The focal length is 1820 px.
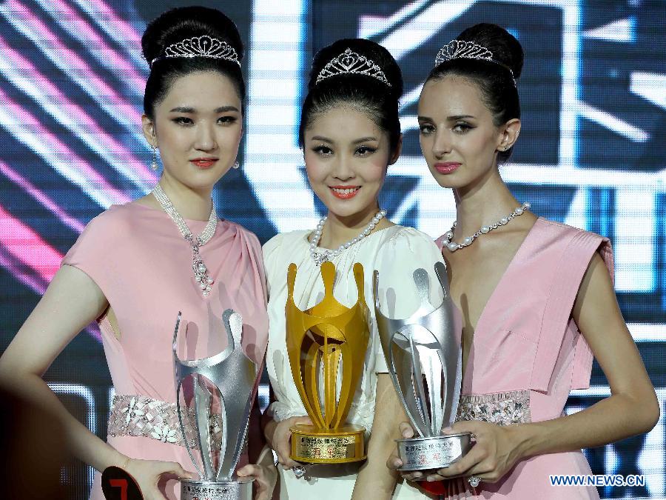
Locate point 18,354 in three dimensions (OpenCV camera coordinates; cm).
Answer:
(-70, 23, 406)

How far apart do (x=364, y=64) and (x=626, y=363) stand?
98cm

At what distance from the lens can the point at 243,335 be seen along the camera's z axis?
432 centimetres

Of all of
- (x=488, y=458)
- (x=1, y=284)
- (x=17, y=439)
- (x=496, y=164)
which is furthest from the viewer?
(x=1, y=284)

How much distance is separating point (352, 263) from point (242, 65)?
275 cm

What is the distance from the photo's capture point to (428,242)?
14.0ft

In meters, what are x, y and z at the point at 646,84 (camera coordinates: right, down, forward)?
(1.26, -0.67, 7.34)

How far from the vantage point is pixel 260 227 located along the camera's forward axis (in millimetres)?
6984

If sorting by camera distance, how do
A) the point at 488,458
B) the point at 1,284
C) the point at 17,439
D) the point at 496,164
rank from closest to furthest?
1. the point at 17,439
2. the point at 488,458
3. the point at 496,164
4. the point at 1,284

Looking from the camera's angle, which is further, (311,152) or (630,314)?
(630,314)

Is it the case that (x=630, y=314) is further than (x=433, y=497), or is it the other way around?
(x=630, y=314)

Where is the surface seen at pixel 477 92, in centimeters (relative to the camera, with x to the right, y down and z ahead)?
(37, -40, 461)

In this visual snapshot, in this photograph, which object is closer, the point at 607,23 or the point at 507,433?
the point at 507,433

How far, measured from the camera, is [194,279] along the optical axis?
4.31m

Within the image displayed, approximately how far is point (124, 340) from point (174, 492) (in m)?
0.38

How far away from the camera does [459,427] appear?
3793mm

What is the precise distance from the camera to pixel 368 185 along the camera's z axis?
4.38 meters

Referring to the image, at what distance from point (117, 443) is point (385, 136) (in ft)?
3.23

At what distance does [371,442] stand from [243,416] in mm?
396

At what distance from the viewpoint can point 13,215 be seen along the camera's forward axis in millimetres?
6840

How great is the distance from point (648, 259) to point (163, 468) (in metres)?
3.76

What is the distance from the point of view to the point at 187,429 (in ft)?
12.9

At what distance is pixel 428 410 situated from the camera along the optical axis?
378cm
